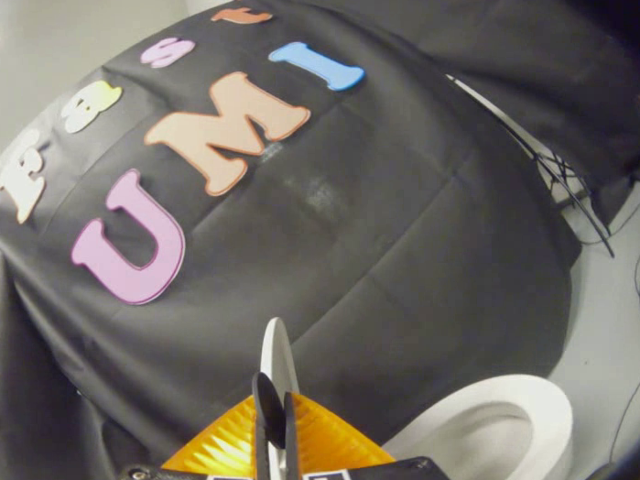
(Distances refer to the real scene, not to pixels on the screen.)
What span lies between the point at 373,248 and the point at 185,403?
537 mm

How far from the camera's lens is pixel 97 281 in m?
0.544

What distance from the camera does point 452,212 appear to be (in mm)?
560

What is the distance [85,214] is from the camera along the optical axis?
57.5 centimetres

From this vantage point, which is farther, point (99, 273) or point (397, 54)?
point (397, 54)

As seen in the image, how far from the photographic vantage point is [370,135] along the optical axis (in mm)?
598

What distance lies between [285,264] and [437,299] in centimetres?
30.3

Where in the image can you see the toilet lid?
[279,356]

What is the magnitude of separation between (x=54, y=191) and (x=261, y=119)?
2.153ft

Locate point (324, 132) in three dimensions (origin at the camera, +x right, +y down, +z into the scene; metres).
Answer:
(0.016, -0.267, 0.600)

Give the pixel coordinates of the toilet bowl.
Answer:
[511,448]

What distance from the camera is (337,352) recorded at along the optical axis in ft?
1.680

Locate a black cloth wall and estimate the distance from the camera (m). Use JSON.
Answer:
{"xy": [382, 256], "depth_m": 0.547}

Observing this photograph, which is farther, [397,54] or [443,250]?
[397,54]

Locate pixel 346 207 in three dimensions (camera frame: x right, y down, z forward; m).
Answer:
(0.052, -0.072, 0.567)

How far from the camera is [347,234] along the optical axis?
0.557 meters

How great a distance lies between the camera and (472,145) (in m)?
0.590

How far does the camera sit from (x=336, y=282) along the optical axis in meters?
0.539

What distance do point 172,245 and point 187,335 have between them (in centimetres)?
21.8
